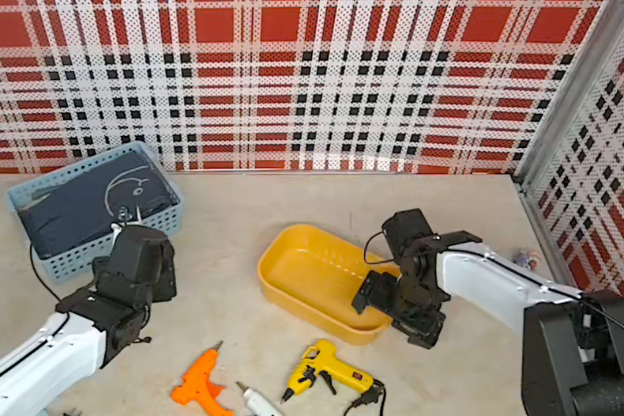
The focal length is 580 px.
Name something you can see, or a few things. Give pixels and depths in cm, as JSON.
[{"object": "yellow glue gun", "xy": [316, 361], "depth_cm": 93.7}, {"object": "orange glue gun", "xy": [198, 385], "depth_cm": 92.4}, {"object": "dark cloth in basket", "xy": [93, 207], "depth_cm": 111.6}]
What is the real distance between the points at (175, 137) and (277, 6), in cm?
36.2
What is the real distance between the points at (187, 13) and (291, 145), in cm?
38.5
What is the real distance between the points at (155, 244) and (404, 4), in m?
0.636
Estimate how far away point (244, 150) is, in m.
1.266
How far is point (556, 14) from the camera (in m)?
0.990
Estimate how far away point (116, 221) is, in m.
0.764
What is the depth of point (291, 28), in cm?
101.5
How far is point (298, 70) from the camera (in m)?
1.097
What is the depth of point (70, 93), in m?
1.129
